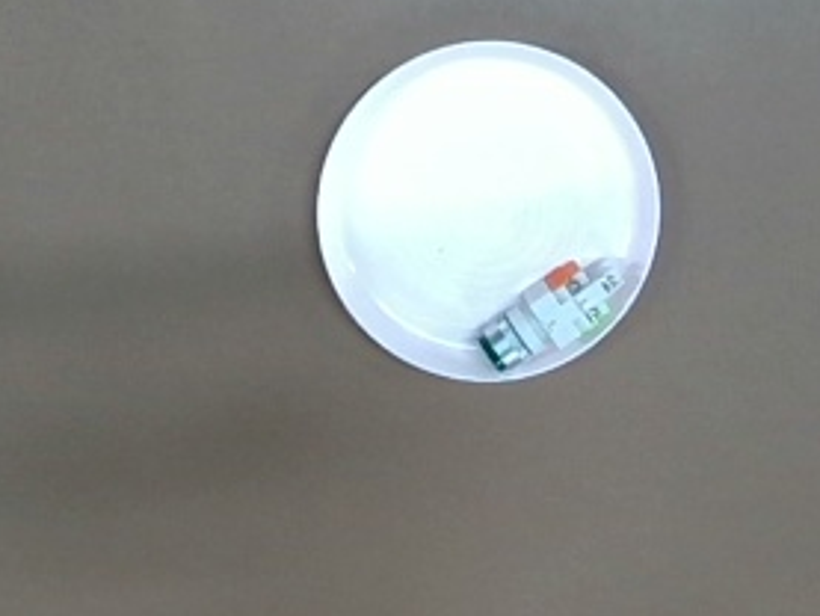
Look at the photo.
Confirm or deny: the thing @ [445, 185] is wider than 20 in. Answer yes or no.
no
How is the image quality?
Slightly blurry, with overexposed whites
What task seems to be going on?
It looks like a small switch-like device is being picked from or placed on a plate.
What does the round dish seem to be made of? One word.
Plastic
